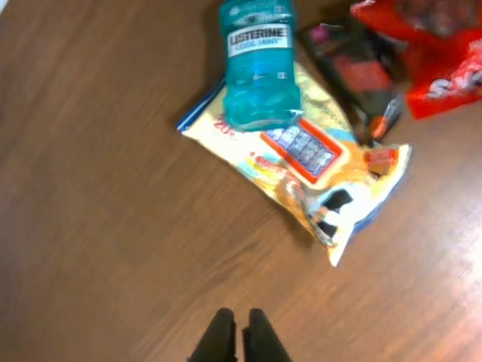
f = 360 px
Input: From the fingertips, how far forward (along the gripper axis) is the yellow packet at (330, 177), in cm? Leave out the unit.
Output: 23.5
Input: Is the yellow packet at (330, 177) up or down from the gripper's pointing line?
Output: down
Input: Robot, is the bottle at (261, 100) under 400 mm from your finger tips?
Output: yes
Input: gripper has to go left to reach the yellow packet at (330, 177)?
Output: no
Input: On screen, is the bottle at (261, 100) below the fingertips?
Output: no
